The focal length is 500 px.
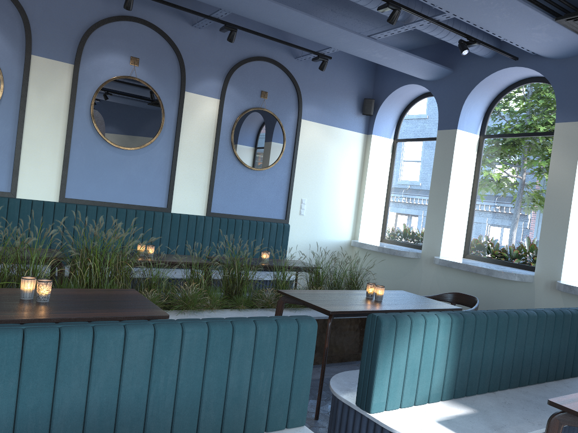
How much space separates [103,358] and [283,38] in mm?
6005

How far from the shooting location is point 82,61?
219 inches

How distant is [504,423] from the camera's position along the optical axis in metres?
2.65

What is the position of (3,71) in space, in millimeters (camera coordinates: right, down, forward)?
(-2947, -1501, 5170)

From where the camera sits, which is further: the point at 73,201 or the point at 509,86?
the point at 509,86

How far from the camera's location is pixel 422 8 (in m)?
5.31

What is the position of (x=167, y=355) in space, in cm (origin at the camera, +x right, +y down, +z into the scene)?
(-46, 53, 190)

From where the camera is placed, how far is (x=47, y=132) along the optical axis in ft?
17.9

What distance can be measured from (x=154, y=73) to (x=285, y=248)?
116 inches

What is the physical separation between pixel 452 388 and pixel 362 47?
4.28 metres

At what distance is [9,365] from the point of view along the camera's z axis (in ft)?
5.29

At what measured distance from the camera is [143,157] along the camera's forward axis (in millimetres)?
6040

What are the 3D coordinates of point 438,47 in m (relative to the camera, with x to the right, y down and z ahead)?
(2.06, -2.33, 6.90)

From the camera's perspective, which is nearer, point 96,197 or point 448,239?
point 96,197

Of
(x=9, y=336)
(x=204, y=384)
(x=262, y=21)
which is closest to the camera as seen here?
(x=9, y=336)

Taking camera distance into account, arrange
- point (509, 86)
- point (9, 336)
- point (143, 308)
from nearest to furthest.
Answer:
point (9, 336) < point (143, 308) < point (509, 86)

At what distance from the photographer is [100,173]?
5788 mm

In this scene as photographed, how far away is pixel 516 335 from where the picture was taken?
319 centimetres

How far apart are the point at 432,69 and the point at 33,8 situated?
4.74 meters

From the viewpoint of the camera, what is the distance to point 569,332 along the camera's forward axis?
3.57m

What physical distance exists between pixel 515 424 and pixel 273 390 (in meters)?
1.39

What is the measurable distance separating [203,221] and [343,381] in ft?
12.7

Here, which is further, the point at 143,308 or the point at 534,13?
the point at 534,13
